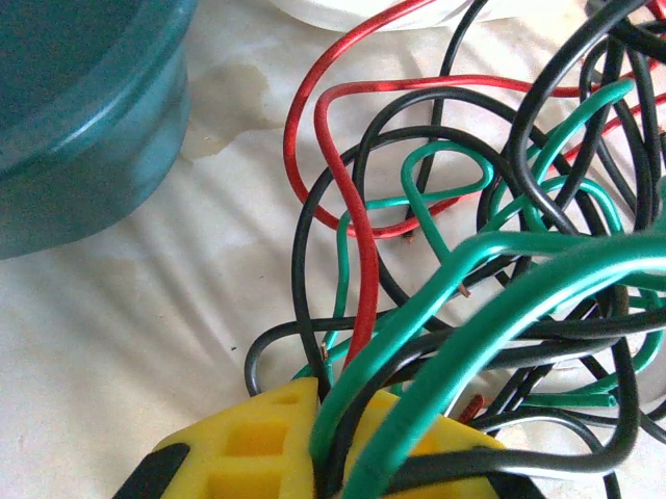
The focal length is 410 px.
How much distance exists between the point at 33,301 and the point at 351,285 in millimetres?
86

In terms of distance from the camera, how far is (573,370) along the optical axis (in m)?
0.131

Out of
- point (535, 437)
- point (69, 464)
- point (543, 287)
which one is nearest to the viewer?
point (543, 287)

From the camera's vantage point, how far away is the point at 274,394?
82mm

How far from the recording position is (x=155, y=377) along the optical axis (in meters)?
0.109

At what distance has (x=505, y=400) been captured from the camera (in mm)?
117

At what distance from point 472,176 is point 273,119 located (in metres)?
0.069

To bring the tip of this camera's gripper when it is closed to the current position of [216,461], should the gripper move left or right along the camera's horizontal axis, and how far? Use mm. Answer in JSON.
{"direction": "left", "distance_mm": 17}

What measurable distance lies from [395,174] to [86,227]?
0.295 feet

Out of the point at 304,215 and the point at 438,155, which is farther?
the point at 438,155

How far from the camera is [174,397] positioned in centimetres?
10.9

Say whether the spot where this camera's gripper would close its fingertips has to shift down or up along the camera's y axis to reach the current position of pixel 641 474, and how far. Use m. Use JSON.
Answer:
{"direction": "down", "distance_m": 0.036}

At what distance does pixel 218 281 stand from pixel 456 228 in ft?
0.252

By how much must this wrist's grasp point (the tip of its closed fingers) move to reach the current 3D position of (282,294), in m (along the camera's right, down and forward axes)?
(-0.013, -0.022, 0.026)

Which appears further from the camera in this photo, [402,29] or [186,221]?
[402,29]

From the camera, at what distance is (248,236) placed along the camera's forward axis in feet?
0.397

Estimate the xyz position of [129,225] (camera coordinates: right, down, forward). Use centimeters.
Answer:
(-5.6, -0.8, 11.5)

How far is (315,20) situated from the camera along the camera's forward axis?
13.3cm

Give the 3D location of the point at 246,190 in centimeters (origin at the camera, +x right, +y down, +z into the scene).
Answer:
(-2.4, -1.9, 12.3)

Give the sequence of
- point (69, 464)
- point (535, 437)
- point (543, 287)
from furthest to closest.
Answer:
point (535, 437) > point (69, 464) > point (543, 287)

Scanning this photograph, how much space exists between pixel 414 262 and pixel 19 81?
0.417ft

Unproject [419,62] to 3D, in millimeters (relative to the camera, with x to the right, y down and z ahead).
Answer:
(33, -67, 143)

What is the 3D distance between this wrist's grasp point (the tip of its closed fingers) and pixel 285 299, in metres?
0.035

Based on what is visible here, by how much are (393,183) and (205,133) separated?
0.200 ft

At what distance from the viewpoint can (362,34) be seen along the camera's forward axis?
0.402 feet

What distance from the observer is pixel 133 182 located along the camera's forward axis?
0.309 feet

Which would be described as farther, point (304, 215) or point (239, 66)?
point (239, 66)
